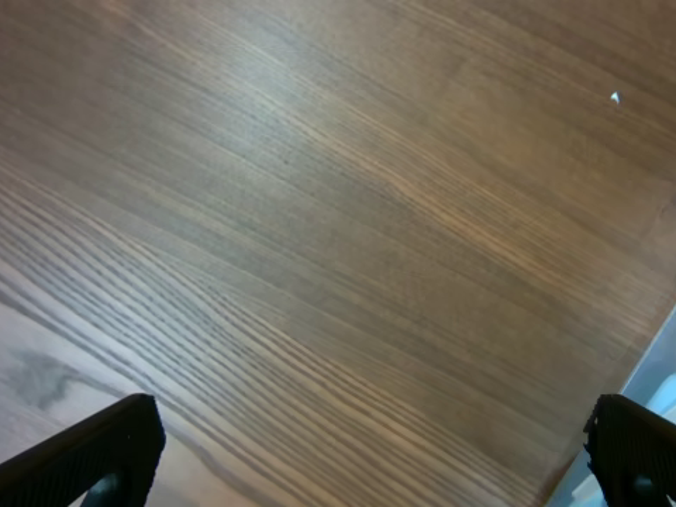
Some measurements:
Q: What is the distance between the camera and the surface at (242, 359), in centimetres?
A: Roughly 33.3 cm from the viewpoint.
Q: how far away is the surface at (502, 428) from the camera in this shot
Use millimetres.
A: Somewhere near 310 mm.
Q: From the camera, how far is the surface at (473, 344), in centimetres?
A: Approximately 30.8 cm.
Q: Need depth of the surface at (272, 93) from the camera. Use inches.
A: Roughly 12.3 in.
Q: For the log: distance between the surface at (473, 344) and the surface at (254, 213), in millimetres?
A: It's about 176 mm.
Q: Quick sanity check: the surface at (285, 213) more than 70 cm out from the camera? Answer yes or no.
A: no
